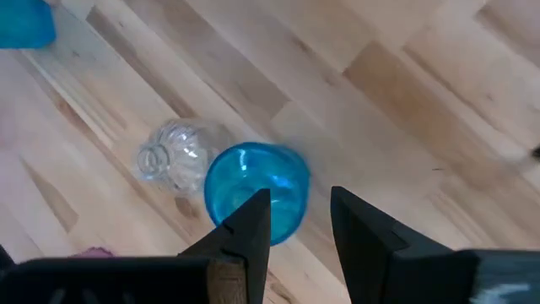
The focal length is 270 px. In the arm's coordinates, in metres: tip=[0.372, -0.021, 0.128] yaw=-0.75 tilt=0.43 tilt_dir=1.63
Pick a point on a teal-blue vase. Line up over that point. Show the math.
Teal-blue vase: at (288, 189)
Where the gripper would land: (337, 163)
Error right in the picture ≈ -0.022 m
Error up in the picture ≈ -0.008 m
Picture right, in the arm's axes = (cos(yaw), sin(yaw)) = (cos(-0.75), sin(-0.75)) = (0.732, -0.682)
Picture up, in the arm's axes = (-sin(yaw), cos(yaw)) = (0.682, 0.732)
Move = error right * picture right + error up * picture up = -0.022 * (0.732, -0.682) + (-0.008) * (0.682, 0.732) = (-0.022, 0.009) m
Goal = tip + move = (0.372, -0.021) + (-0.022, 0.009) = (0.350, -0.012) m
Distance to move = sqrt((-0.022)^2 + 0.009^2) = 0.024 m
Lined up to begin with (within 0.02 m)? 0.024 >= 0.02, so no
